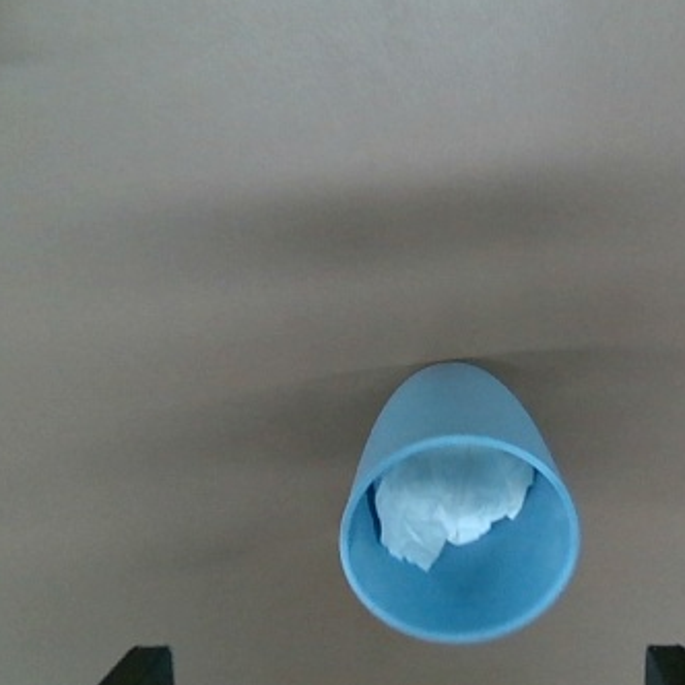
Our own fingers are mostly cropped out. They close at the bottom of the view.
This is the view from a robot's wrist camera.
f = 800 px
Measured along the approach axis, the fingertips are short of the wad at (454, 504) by 15 cm.
